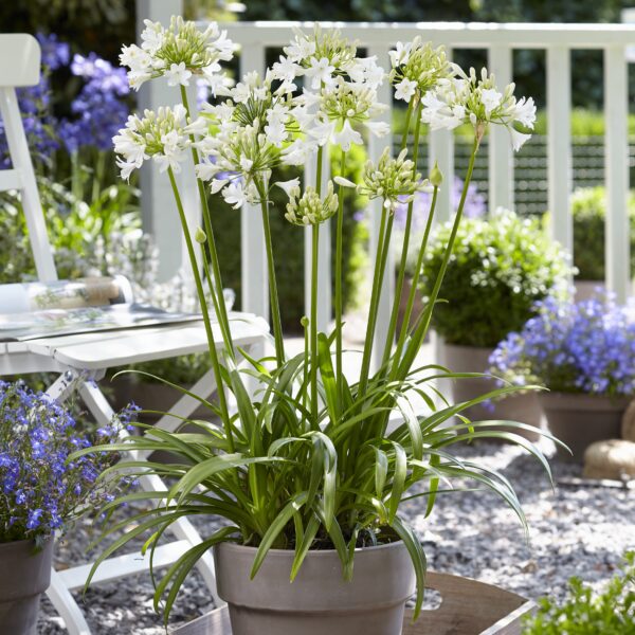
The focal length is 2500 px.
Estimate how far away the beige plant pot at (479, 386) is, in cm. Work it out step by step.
Opposite edges: (443, 347), (538, 438)
Actual span ≈ 26.2 cm
Apparent span = √((538 − 443)² + (438 − 347)²) = 132 px
Distance from the camera = focal length × actual span / apparent span = 2500 × 26.2 / 132 = 496.2 cm
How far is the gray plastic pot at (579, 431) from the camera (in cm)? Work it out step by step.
Opposite edges: (540, 399), (629, 399)
Actual span ≈ 16.4 cm
Apparent span = 629 − 540 = 89 px
Distance from the camera = focal length × actual span / apparent span = 2500 × 16.4 / 89 = 460.7 cm
